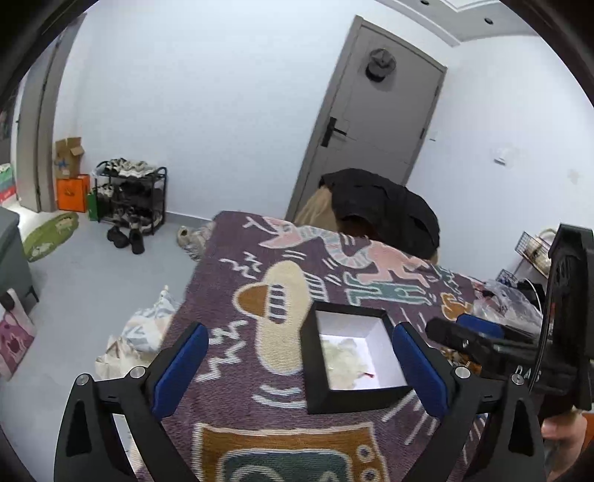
what is distance of the point at (387, 231) to the camera
Use centimeters. Number only.
Answer:
73.8
What distance is the point at (270, 249) from the camera at? Use centimeters. Number only.
Answer:
43.2
In this image, is the point at (255, 234) over 24 cm away from the camera?
Answer:
yep
Length of the straight line joining the point at (270, 249) and the point at (387, 231)? Use centimeters. Number only.
Answer:
47.4
depth from camera for the point at (264, 223)
Use centimeters. Number only.
Answer:
48.6
camera to the point at (213, 366) distance pls
Use centimeters. Number only.
Answer:
20.6
Estimate how far the point at (255, 234) lies from the point at (301, 159) in the physical scene. Use centimeters. Number only.
Answer:
131.8
